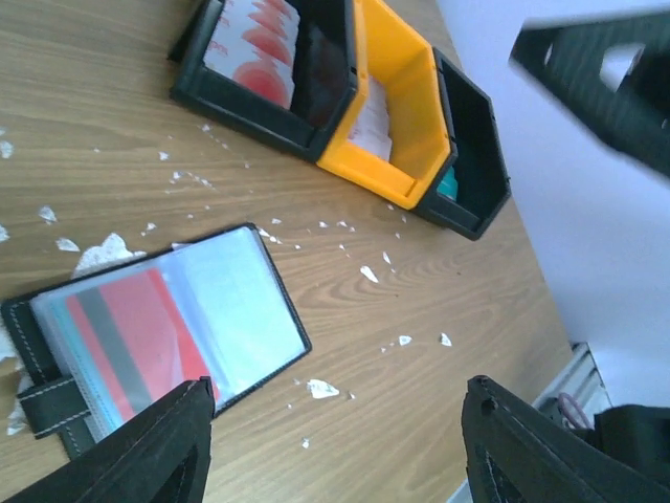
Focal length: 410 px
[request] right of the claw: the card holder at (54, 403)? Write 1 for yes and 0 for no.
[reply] 0
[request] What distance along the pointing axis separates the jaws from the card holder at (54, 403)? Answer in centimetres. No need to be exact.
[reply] About 6 centimetres.
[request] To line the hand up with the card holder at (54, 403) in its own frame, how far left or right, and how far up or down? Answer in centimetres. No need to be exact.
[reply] Left: 12 centimetres, down: 7 centimetres.
